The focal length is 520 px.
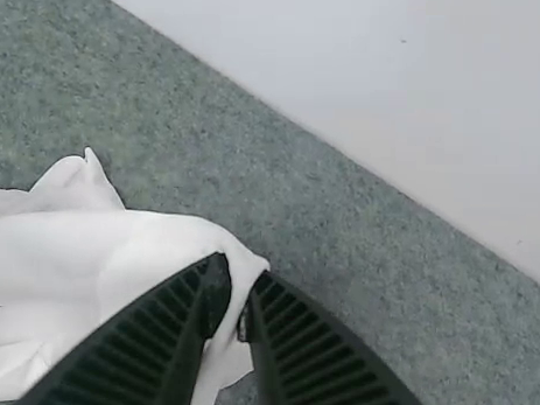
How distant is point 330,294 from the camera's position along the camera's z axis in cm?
42.3

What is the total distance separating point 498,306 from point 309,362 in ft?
1.510

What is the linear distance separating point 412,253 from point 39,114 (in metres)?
0.328

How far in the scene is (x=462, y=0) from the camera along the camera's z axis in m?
0.336

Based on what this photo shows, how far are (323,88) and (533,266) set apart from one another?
0.941 ft

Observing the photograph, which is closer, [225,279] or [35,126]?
[225,279]

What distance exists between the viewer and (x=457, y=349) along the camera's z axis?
1.514 feet

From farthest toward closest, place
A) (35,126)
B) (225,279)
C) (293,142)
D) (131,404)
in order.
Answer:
(293,142)
(35,126)
(225,279)
(131,404)

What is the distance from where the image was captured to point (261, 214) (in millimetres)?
420

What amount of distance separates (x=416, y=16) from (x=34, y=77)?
0.272 metres

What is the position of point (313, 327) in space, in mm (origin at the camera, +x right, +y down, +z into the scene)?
(9, 25, 106)

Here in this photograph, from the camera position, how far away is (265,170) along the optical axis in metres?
0.436

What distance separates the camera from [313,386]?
0.302 feet

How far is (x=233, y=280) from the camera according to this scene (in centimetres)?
13.1

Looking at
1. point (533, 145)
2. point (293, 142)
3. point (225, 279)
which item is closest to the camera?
point (225, 279)

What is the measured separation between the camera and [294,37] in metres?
0.401

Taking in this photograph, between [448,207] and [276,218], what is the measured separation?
179mm

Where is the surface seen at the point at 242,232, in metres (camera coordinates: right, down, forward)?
(-0.022, 0.023, 0.407)

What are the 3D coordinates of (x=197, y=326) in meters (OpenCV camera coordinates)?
(-0.015, 0.026, 0.113)

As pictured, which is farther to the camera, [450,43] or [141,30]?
[141,30]

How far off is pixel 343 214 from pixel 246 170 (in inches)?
3.75

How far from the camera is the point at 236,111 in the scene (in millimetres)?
444

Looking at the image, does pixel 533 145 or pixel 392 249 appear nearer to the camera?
pixel 533 145
